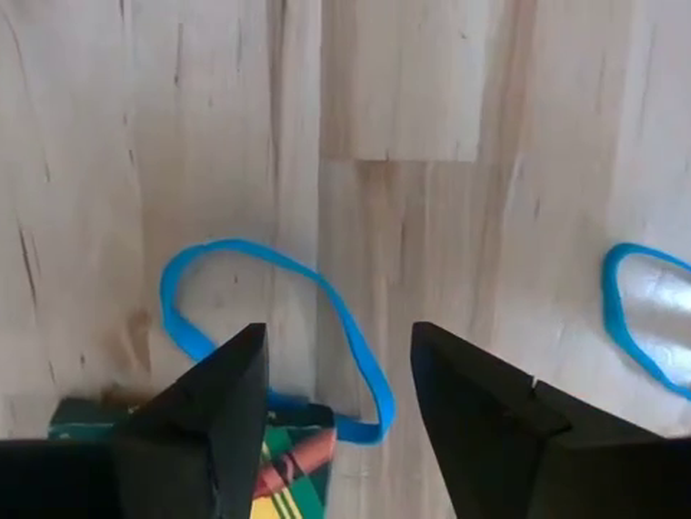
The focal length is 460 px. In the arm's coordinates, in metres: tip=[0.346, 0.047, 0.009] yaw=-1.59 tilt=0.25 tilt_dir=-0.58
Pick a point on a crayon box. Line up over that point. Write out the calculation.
Crayon box: at (303, 438)
Spot straight below the gripper: (330, 311)
Offset right in the image: about -0.008 m
Offset up in the image: about -0.033 m
Image right, in the arm's axes = (cos(yaw), sin(yaw)) = (cos(-1.59), sin(-1.59)) = (-0.019, -1.000)
Image up, in the arm's axes = (-sin(yaw), cos(yaw)) = (1.000, -0.019)
Move = offset right * image right + offset up * image up = -0.008 * (-0.019, -1.000) + (-0.033) * (1.000, -0.019) = (-0.033, 0.009) m
New position = tip + move = (0.346, 0.047) + (-0.033, 0.009) = (0.313, 0.056) m
Length of the move = sqrt((-0.033)^2 + 0.009^2) = 0.034 m
Lined up to begin with (within 0.02 m)? 0.034 >= 0.02, so no
